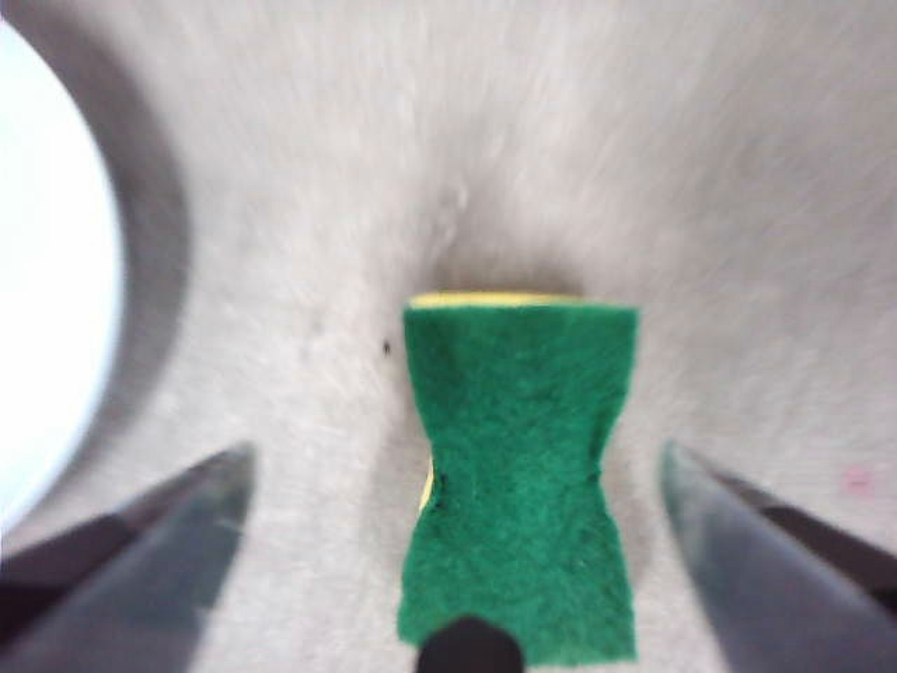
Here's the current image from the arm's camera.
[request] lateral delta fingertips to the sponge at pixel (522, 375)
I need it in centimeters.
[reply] It's 1.7 centimeters right.
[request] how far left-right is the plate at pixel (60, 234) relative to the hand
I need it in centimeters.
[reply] Around 12.4 centimeters left.
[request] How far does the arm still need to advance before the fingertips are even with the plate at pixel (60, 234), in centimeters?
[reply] The plate at pixel (60, 234) is 8.1 centimeters ahead.
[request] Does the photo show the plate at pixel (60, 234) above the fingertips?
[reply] Yes.
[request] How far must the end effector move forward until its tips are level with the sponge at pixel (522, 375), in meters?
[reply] Around 0.043 meters forward.
